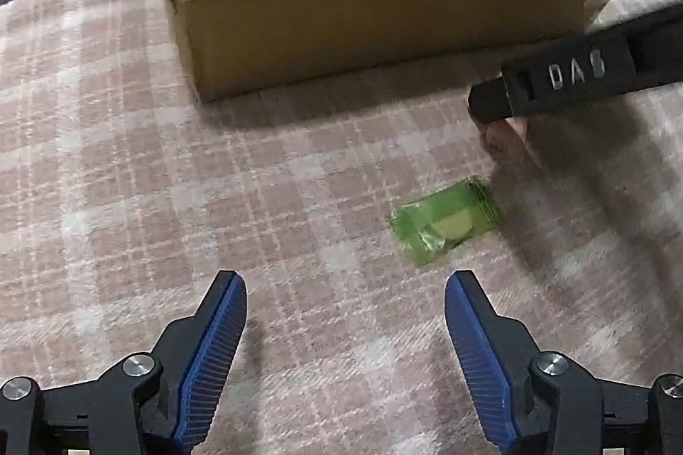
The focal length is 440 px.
Could you estimate how far the pink checked tablecloth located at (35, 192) is from the camera?
14.9 centimetres from the camera.
How wide should I open the fingers to get around the green packet?
About 2.4 centimetres across.
Distance, the pink checked tablecloth to the green packet located at (444, 221)?
Just about 17.1 centimetres.
What depth would a depth sensor at the camera report for the cardboard box?
Estimated at 18.3 centimetres.
